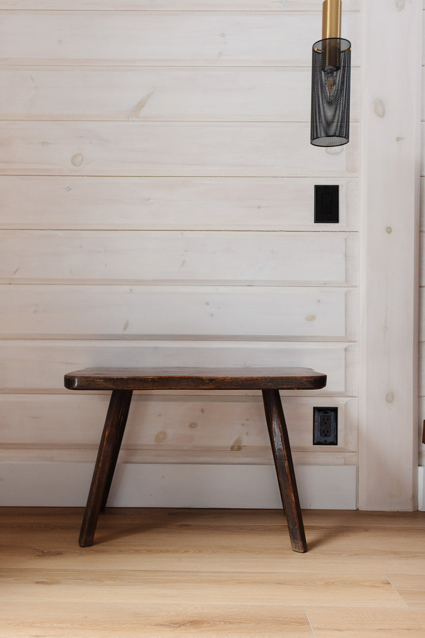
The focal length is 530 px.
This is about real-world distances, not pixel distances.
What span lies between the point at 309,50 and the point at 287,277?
2.47 feet

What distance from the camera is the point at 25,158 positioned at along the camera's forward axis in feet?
5.82

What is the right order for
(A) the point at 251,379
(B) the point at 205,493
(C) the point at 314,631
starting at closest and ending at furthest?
1. (C) the point at 314,631
2. (A) the point at 251,379
3. (B) the point at 205,493

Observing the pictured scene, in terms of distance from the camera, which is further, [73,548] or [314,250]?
[314,250]

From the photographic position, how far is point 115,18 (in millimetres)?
1781

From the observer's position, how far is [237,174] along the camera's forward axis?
5.85ft

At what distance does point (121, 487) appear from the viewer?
1752mm

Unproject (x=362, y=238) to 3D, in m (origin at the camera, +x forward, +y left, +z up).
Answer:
(1.78, -0.50, 0.27)

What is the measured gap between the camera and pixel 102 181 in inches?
69.9

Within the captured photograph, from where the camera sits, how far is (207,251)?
5.84ft

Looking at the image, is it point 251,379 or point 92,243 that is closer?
point 251,379

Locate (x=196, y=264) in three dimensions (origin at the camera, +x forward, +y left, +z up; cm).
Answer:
(178, 5, 18)

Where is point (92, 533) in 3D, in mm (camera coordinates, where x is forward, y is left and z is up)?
(1432, 327, -582)

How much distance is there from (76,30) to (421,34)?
45.0 inches

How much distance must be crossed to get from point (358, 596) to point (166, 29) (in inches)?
69.0

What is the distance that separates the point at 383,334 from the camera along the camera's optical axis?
1.77 meters

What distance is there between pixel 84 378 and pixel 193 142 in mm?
885

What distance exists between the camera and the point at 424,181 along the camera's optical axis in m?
1.80

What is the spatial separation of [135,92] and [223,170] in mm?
392

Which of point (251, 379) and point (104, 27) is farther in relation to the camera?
point (104, 27)

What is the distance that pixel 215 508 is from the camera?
1765 mm

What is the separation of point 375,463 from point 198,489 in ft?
1.94

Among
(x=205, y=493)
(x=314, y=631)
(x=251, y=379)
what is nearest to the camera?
(x=314, y=631)
